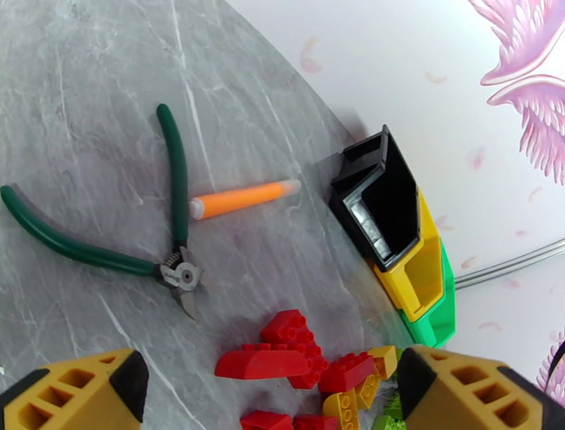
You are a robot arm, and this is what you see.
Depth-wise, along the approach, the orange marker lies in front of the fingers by 12.3cm.
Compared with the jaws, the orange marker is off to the left.
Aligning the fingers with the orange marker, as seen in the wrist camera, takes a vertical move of 0.2cm up.
